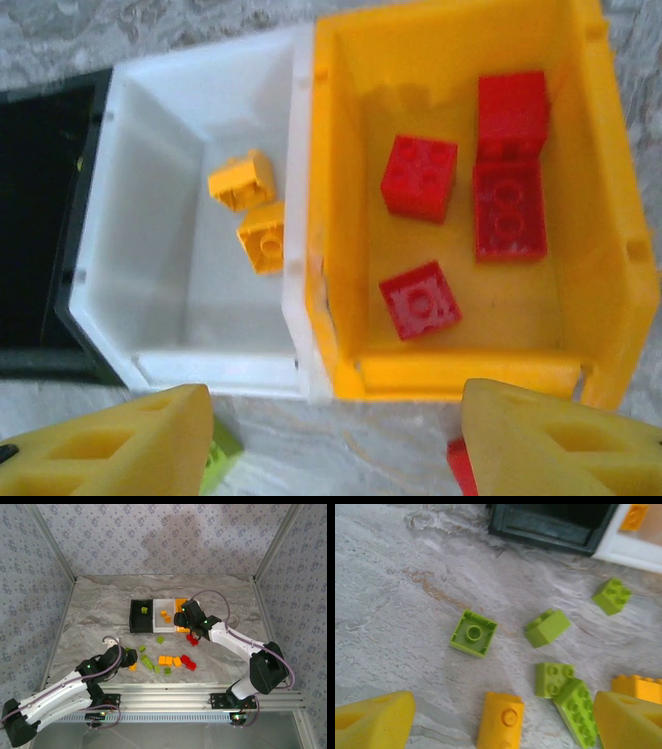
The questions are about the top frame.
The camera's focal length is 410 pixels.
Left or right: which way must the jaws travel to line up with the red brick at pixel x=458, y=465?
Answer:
I'm going with right.
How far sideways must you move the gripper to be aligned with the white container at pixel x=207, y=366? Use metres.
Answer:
It comes to 0.065 metres to the left.
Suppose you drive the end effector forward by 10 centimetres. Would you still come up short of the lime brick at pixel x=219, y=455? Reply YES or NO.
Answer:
NO.
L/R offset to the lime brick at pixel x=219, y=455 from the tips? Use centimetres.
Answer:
It comes to 6.2 centimetres to the left.
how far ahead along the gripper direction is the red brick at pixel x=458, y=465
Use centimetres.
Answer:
Around 4.8 centimetres to go.
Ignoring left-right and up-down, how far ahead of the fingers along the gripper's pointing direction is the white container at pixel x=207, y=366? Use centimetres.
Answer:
Around 9.2 centimetres to go.
